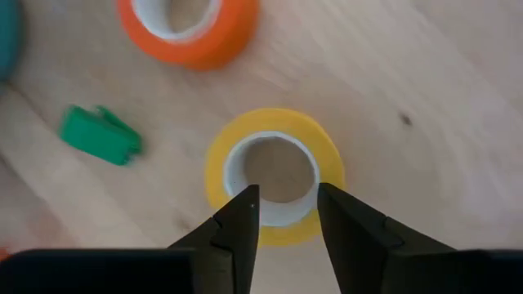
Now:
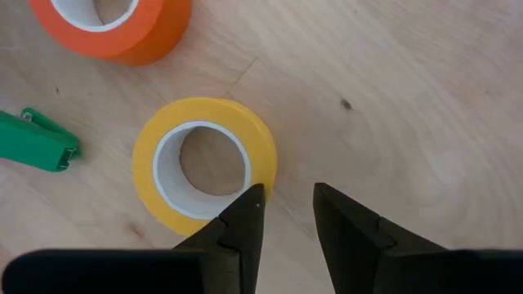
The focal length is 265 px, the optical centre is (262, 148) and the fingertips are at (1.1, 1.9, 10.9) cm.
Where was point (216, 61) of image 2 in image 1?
[277, 69]
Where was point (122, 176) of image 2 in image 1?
[182, 176]
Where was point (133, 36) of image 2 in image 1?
[206, 46]
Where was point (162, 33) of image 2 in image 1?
[230, 43]
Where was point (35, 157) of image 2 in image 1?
[106, 151]
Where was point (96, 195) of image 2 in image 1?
[153, 191]
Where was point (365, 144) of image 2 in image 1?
[424, 159]
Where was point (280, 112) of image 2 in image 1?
[337, 122]
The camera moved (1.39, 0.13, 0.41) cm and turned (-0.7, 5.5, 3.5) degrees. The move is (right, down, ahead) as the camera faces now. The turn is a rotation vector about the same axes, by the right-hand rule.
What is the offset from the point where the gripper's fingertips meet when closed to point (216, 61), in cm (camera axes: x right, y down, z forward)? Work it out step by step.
Same point in image 1: (277, 69)
Lens distortion: small
With the camera's turn undone = (277, 69) rotated by (0.7, -5.5, -3.5) degrees = (247, 65)
Parallax in x = 247 - 216 = 31 px
Pixels from centre = 247 - 262 = -15 px
Depth = (focal length * move right - pixels from centre * move ahead) / parallax = (265 * 1.39 - (-15) * 0.41) / 31 = (368.35 - (-6.15)) / 31 = 374.5 / 31 = 12.1 cm
Right of the camera = (x - centre x) * depth / focal length = (216 - 262) * 12.1 / 265 = -2.1 cm
Down from the camera = (y - centre y) * depth / focal length = (61 - 148) * 12.1 / 265 = -4.0 cm
Offset = (right, down, depth) - fingertips = (-2.1, -4.0, 12.1) - (1.1, 1.9, 10.9) = (-3.2, -5.9, 1.2) cm
If I closed now, would that point be between the fingertips? no
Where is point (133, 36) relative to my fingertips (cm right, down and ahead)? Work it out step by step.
Same point in image 1: (206, 46)
Lens distortion: small
With the camera's turn undone = (206, 46) rotated by (0.7, -5.5, -3.5) degrees = (172, 44)
Parallax in x = 172 - 133 = 39 px
Pixels from centre = 172 - 262 = -90 px
Depth = (focal length * move right - pixels from centre * move ahead) / parallax = (265 * 1.39 - (-90) * 0.41) / 39 = (368.35 - (-36.9)) / 39 = 405.25 / 39 = 10.4 cm
Right of the camera = (x - centre x) * depth / focal length = (133 - 262) * 10.4 / 265 = -5.1 cm
Down from the camera = (y - centre y) * depth / focal length = (36 - 148) * 10.4 / 265 = -4.4 cm
Offset = (right, down, depth) - fingertips = (-5.1, -4.4, 10.4) - (1.1, 1.9, 10.9) = (-6.2, -6.3, -0.5) cm
If I closed now, would that point be between the fingertips? no
